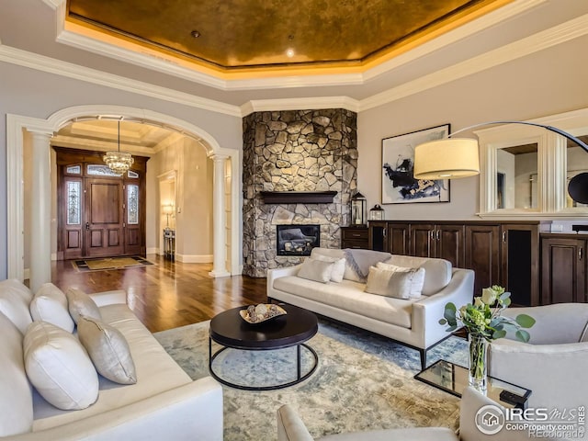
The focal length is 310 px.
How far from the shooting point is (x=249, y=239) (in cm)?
653

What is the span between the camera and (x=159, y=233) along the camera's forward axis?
33.3 feet

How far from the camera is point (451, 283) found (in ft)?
9.83

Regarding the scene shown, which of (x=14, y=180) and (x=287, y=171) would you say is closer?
(x=14, y=180)

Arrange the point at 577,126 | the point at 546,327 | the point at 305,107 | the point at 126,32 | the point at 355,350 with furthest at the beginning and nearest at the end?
the point at 305,107, the point at 126,32, the point at 577,126, the point at 355,350, the point at 546,327

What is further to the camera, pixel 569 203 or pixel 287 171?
pixel 287 171

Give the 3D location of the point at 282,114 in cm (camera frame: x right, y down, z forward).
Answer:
(-23, -210, 622)

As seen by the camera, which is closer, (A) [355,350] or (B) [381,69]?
(A) [355,350]

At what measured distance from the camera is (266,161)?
6.30 metres

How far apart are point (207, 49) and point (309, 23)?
1.65 metres

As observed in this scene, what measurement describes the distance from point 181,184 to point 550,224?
25.7 ft

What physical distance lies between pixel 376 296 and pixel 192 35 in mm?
4262

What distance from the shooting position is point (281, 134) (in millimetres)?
6254

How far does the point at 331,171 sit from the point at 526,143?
3.11 m

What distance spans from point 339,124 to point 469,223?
3.11 meters

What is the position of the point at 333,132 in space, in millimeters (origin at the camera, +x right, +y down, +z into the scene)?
(782, -1716, 6156)

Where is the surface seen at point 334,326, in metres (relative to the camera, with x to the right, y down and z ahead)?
(0.46, 1.20, 3.57)

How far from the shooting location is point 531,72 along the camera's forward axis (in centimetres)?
399

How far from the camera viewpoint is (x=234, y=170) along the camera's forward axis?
21.7ft

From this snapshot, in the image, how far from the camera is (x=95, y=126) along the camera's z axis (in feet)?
27.8

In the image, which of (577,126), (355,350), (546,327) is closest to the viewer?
(546,327)

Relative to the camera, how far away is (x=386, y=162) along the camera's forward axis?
5.73m

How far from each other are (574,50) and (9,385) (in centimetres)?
557
